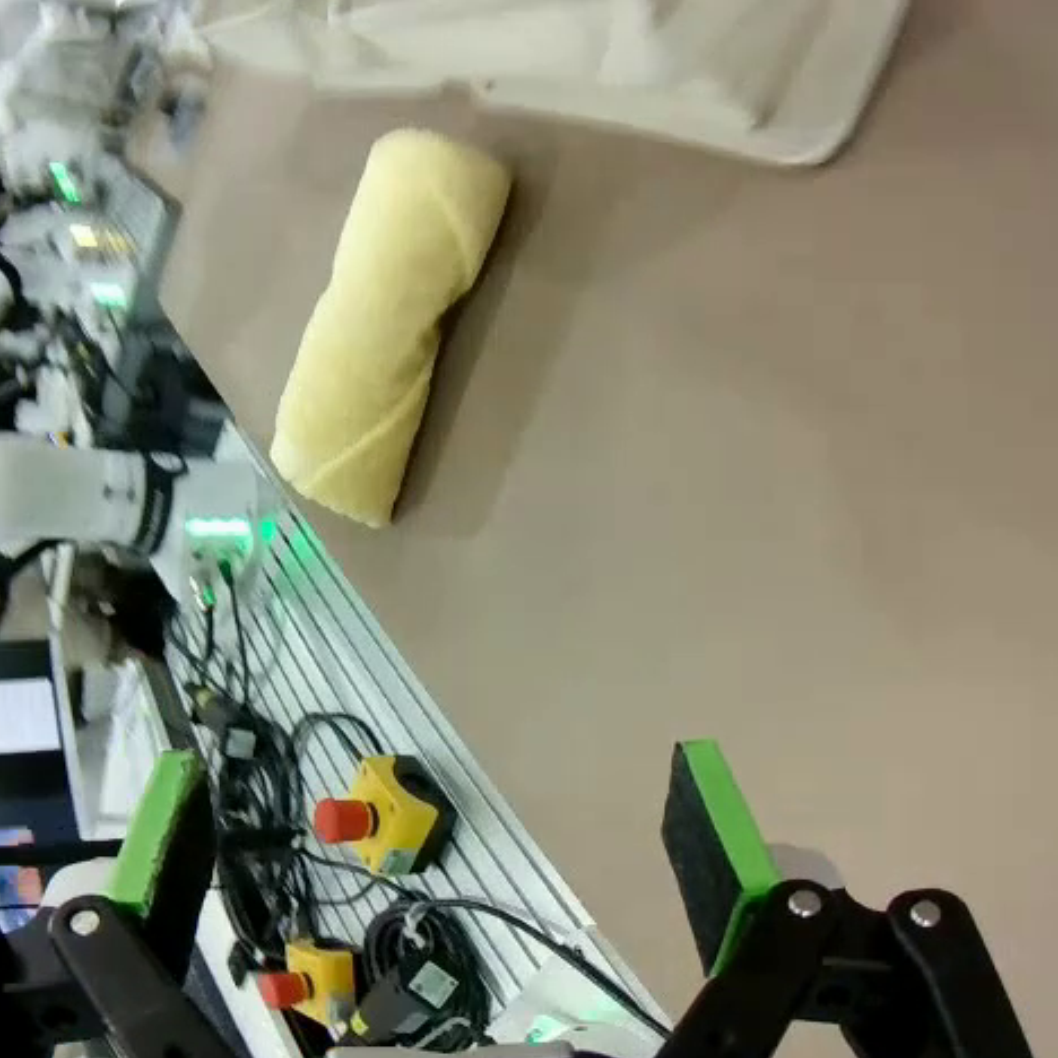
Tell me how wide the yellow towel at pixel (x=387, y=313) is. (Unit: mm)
around 72 millimetres
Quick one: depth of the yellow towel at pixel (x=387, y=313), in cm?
around 41.5 centimetres
